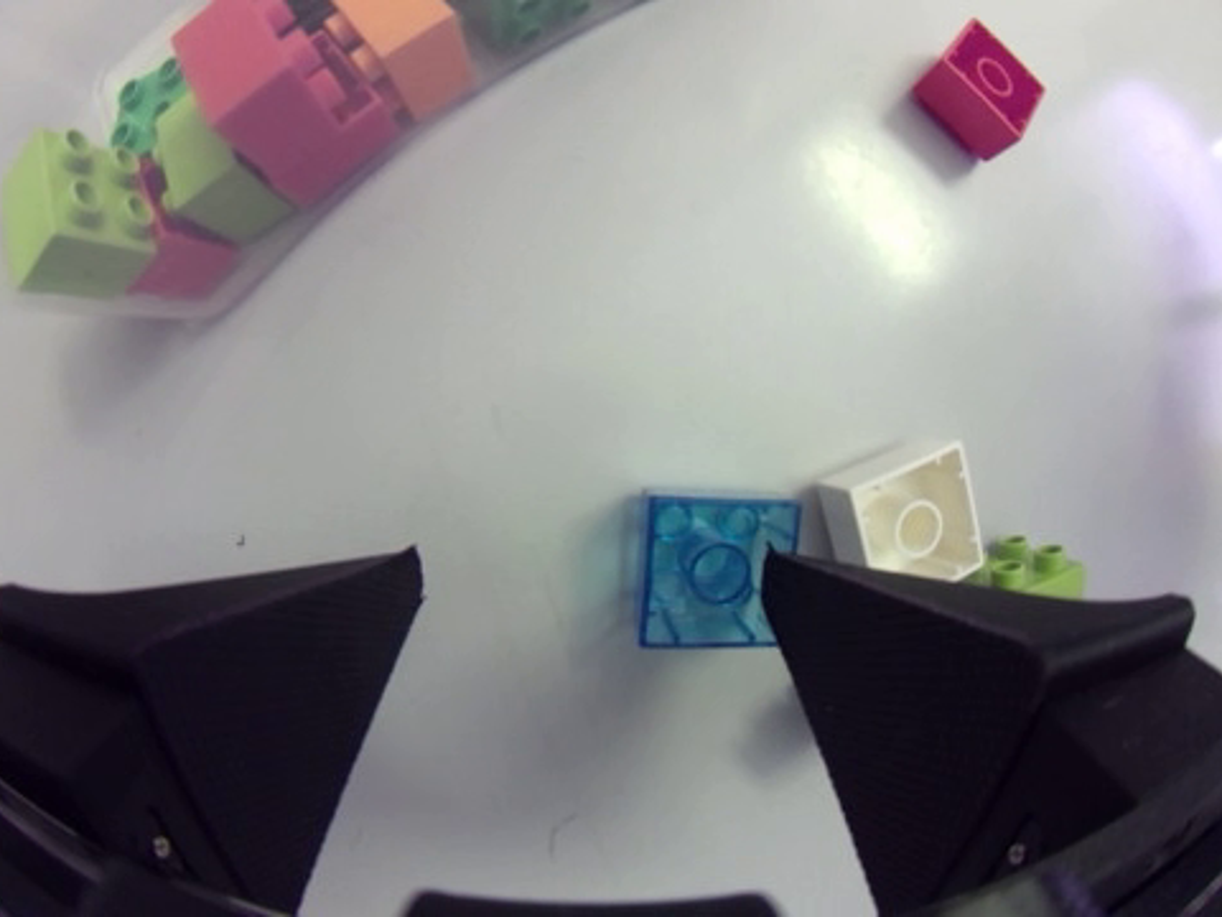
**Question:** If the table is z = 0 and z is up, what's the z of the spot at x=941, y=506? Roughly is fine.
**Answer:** 0.02 metres

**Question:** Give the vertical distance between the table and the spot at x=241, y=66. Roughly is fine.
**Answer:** 0.06 metres

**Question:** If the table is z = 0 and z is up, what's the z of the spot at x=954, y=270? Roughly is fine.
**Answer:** 0.00 metres

